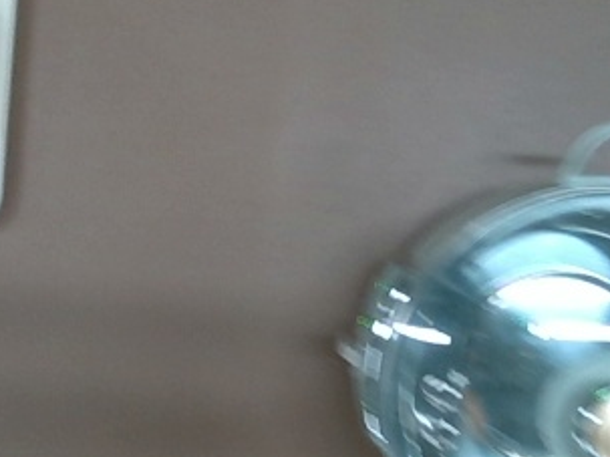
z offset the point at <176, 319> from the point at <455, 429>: 82 mm.
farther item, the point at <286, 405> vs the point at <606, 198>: The point at <286, 405>.
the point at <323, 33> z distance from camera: 566 mm.
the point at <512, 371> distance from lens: 506 mm.
